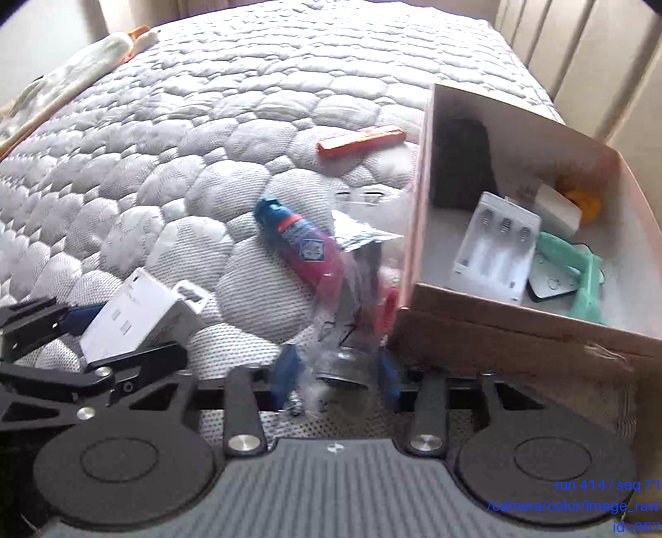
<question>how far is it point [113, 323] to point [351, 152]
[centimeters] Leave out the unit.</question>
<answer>22.5</answer>
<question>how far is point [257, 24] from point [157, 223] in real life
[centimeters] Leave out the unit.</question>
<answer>70.0</answer>
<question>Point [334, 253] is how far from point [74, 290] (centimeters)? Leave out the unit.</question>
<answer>22.1</answer>
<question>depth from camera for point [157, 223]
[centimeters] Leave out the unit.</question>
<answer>22.1</answer>
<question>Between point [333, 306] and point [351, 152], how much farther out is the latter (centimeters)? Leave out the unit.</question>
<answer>8.3</answer>
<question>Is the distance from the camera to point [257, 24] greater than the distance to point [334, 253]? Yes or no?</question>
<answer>yes</answer>
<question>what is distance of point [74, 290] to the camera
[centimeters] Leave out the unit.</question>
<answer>18.7</answer>
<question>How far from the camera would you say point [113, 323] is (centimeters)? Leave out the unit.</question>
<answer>13.9</answer>
